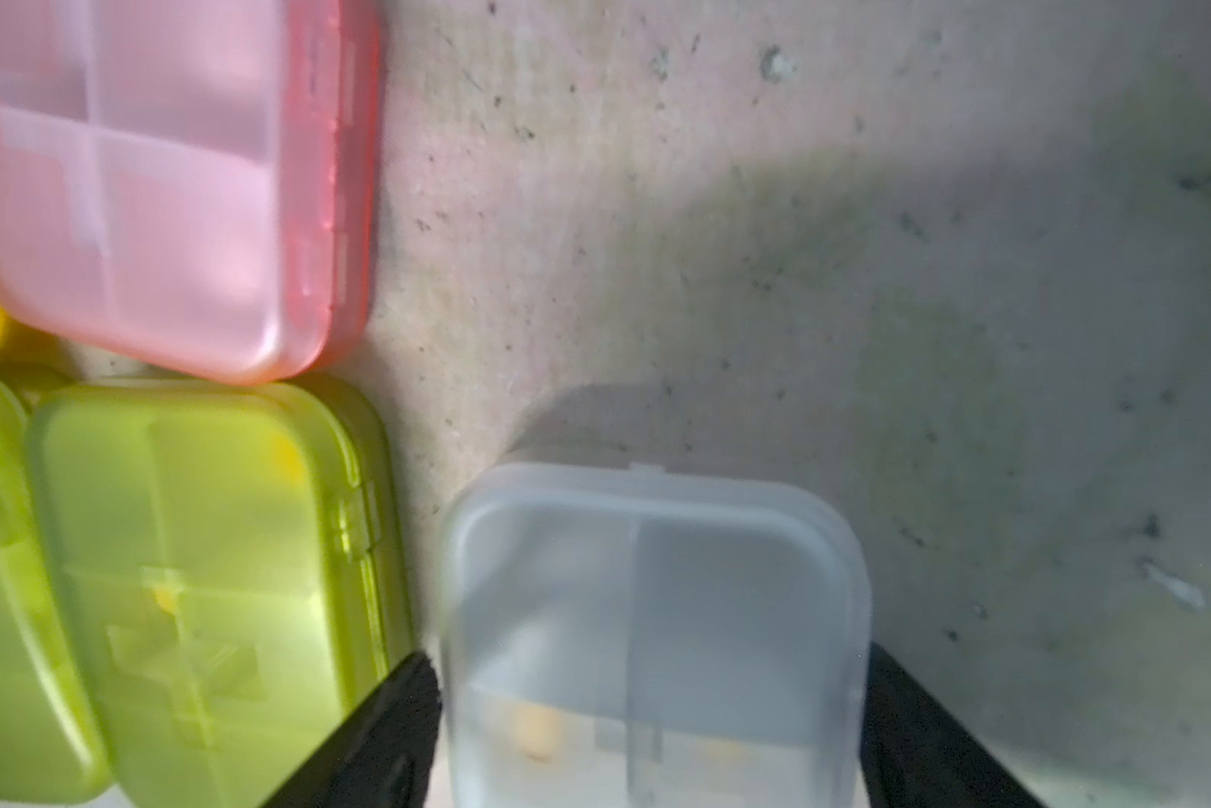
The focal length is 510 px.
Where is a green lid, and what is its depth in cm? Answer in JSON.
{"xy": [214, 495], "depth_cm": 9.1}
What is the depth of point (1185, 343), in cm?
7.5
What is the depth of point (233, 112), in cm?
8.0
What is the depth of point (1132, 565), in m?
0.083
